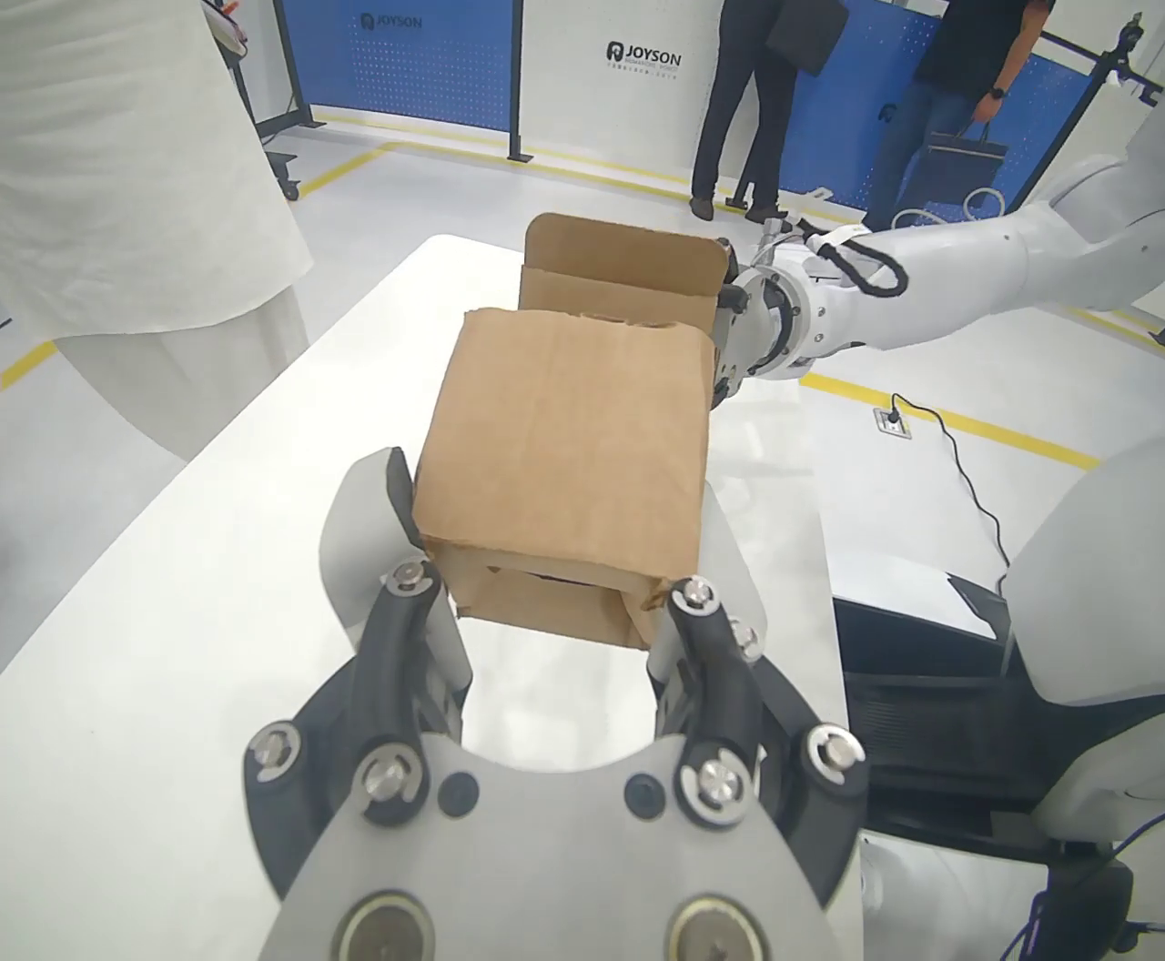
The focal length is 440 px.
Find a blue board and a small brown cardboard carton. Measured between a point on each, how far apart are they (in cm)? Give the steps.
Blue board: at (419, 58), depth ~ 250.5 cm
Small brown cardboard carton: at (560, 475), depth ~ 10.6 cm
Difference in the image plane ~ 276.8 cm
Depth difference = 250.5 - 10.6 = 239.9 cm
Straight-line distance = sqrt(difference in the image plane**2 + depth difference**2) = sqrt(276.8**2 + 239.9**2) = 366.3 cm
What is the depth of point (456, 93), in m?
2.614
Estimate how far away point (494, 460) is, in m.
0.109
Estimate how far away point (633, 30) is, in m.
2.183
